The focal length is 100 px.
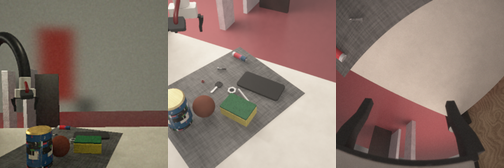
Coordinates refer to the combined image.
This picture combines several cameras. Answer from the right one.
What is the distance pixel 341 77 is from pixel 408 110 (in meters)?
1.17

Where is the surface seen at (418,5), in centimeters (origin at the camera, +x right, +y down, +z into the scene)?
(-0.1, -13.0, 13.1)

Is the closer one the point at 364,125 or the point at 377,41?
the point at 377,41

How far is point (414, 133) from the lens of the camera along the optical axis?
1530 mm

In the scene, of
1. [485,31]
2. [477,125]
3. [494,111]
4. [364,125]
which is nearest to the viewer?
[485,31]

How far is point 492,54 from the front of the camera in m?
0.18

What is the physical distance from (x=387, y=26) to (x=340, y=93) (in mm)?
1809

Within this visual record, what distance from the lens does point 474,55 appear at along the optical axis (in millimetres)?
185

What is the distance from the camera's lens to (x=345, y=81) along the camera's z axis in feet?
3.93

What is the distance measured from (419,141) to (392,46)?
105.13 inches

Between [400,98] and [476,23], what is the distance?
1.35 metres

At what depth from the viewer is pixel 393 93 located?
4.406ft

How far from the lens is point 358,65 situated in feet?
0.63

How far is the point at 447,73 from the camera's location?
21.0 cm

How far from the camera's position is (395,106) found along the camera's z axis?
1.50 metres

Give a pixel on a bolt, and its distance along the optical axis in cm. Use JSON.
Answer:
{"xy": [357, 19], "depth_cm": 12.9}

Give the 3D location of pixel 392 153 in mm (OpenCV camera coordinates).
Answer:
(-544, 1374, 1592)

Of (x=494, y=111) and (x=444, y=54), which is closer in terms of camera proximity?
(x=444, y=54)
